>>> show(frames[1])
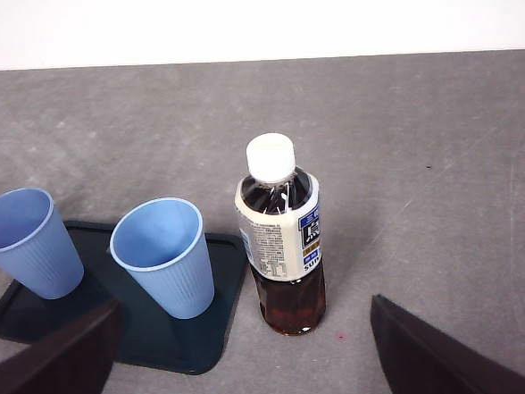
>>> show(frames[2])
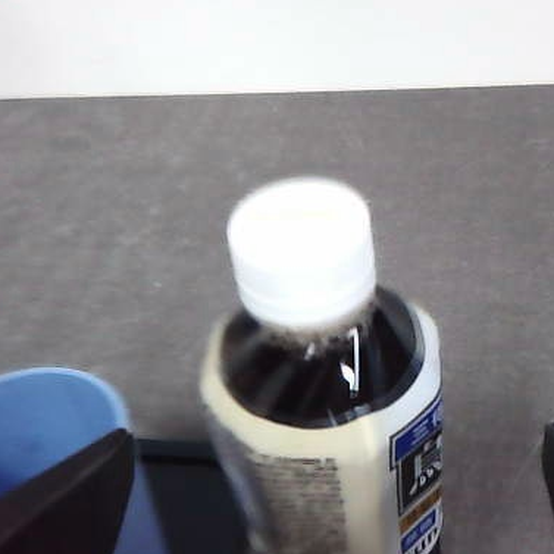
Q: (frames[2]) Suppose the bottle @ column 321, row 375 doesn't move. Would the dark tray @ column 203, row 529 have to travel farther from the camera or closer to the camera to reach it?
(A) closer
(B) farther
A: (A) closer
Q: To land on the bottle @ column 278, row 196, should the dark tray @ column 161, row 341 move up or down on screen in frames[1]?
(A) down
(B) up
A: (B) up
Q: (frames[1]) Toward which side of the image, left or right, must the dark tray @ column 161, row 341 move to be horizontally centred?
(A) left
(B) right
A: (B) right
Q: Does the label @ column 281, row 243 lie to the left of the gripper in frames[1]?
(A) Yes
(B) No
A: (B) No
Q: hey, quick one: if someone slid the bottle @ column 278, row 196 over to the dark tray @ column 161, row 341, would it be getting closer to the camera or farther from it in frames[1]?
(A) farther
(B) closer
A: (A) farther
